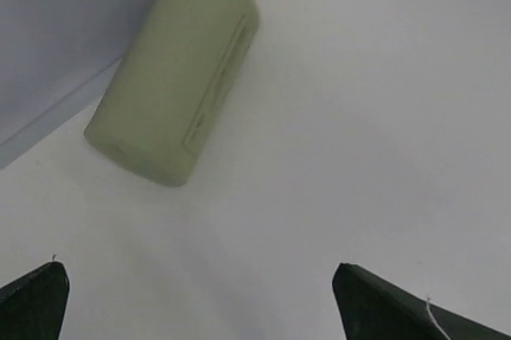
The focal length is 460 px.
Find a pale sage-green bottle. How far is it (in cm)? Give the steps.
Pixel: (173, 72)
Opposite edges: (141, 31), (235, 80)
Apparent span = sqrt((235 - 141)**2 + (80 - 31)**2) = 106 px
Actual span ~ 6.4 cm
Distance from the camera = focal length * actual span / apparent span = 460 * 6.4 / 106 = 27.8 cm
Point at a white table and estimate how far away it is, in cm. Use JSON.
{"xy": [327, 143], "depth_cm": 30.3}
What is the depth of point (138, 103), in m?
0.255
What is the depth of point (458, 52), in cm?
30.4
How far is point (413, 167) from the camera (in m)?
0.291
